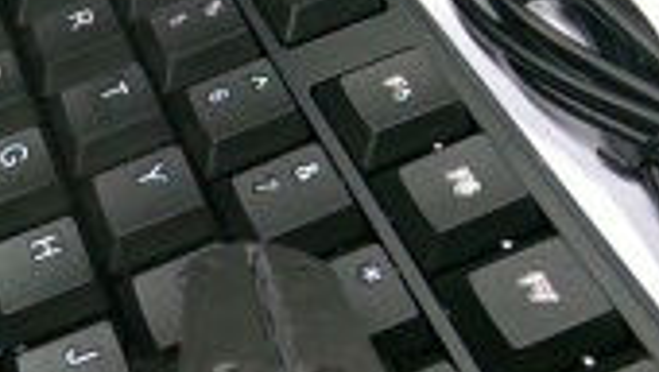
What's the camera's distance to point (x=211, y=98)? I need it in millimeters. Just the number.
134
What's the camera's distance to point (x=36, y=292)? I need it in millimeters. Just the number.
115
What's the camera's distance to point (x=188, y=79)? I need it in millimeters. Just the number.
139
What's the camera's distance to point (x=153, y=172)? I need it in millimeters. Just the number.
126
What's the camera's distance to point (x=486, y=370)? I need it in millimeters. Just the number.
112
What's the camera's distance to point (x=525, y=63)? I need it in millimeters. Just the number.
156
